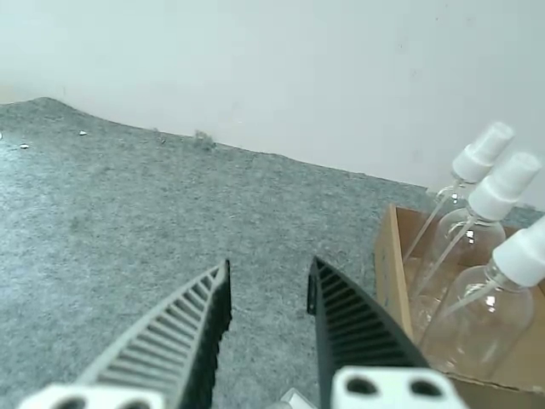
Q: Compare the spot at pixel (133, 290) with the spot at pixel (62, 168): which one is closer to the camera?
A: Going with the spot at pixel (133, 290).
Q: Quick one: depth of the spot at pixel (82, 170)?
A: 49cm from the camera.
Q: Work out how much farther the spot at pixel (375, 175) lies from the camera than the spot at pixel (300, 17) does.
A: Roughly 11cm.
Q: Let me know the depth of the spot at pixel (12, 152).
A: Estimated at 50cm.
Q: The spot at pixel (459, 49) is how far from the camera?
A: About 46cm from the camera.
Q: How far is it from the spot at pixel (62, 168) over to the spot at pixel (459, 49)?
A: About 51cm apart.
